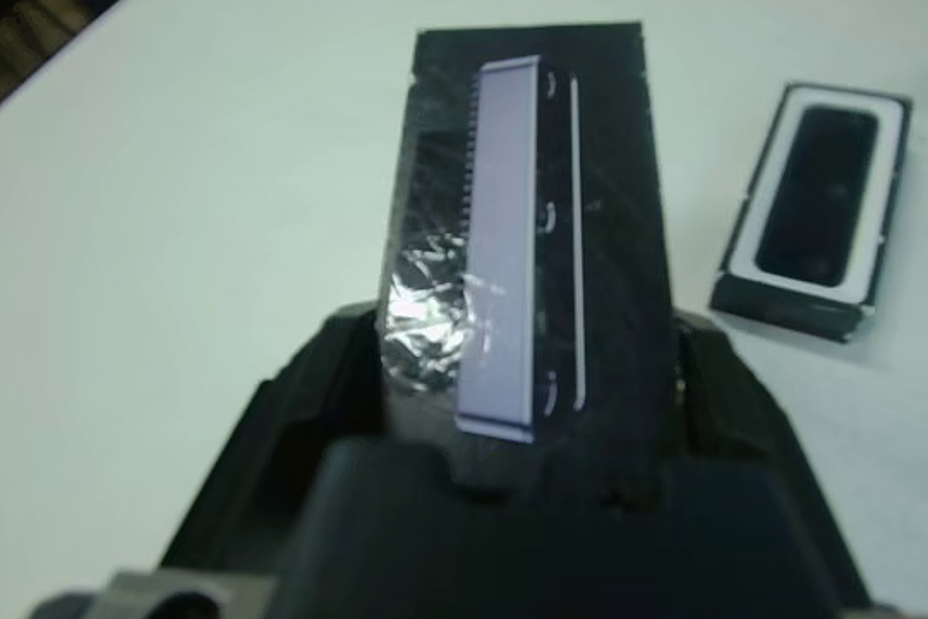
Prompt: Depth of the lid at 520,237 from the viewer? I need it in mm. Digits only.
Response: 97

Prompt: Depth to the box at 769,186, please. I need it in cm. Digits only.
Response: 19.6

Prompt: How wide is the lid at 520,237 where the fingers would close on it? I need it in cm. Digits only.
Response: 5.4

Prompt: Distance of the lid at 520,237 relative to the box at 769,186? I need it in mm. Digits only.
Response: 144

